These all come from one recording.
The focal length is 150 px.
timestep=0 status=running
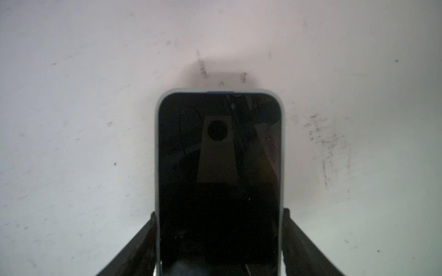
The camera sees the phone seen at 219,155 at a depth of 0.087 meters.
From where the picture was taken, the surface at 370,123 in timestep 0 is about 0.118 meters away.
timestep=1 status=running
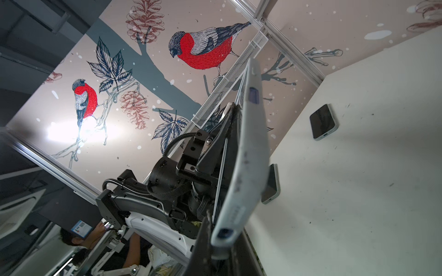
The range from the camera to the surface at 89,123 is 0.661 meters.
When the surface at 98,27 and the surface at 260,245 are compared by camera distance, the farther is the surface at 98,27.
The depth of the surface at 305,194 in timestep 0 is 0.120 meters.
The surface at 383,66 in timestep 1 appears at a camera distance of 0.451 meters.
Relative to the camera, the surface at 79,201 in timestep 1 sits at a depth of 0.749 meters.
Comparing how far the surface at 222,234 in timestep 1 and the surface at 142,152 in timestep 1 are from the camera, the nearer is the surface at 222,234 in timestep 1.
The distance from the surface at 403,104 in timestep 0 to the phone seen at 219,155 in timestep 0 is 0.147 meters.
